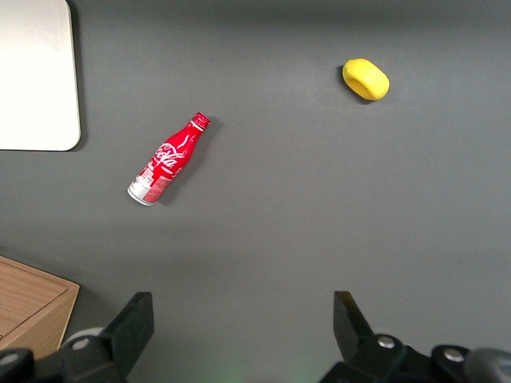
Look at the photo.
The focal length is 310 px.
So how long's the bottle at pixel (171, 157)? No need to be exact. 0.19 metres
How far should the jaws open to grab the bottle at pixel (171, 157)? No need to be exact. 0.05 metres
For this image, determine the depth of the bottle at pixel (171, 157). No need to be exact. 0.51 metres
